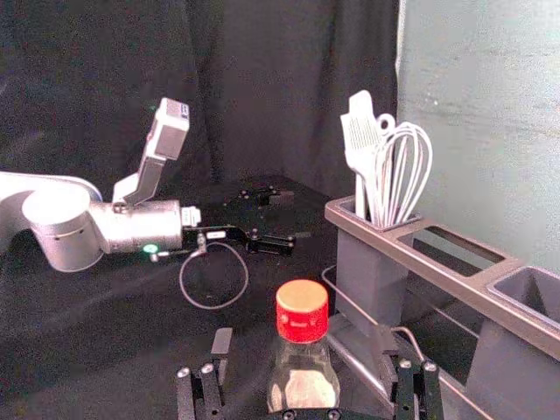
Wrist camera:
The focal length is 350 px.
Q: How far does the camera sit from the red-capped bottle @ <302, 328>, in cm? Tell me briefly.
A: From where the picture was taken, the red-capped bottle @ <302, 328> is about 18.3 centimetres away.
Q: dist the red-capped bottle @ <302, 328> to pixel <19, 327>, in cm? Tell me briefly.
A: Between the red-capped bottle @ <302, 328> and pixel <19, 327>, the distance is 40.9 centimetres.
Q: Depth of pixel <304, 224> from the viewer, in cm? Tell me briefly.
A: From where the picture was taken, pixel <304, 224> is about 65.3 centimetres away.
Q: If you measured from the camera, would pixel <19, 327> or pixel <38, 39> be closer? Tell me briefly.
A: Of the two, pixel <19, 327> and pixel <38, 39>, the one nearest the camera is pixel <19, 327>.
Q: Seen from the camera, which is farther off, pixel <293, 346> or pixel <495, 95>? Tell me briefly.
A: Comparing pixel <495, 95> and pixel <293, 346>, the more distant object is pixel <495, 95>.
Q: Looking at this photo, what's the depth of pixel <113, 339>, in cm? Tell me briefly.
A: From where the picture was taken, pixel <113, 339> is about 39.6 centimetres away.
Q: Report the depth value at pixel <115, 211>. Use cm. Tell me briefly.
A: Pixel <115, 211> has a depth from the camera of 36.0 centimetres.
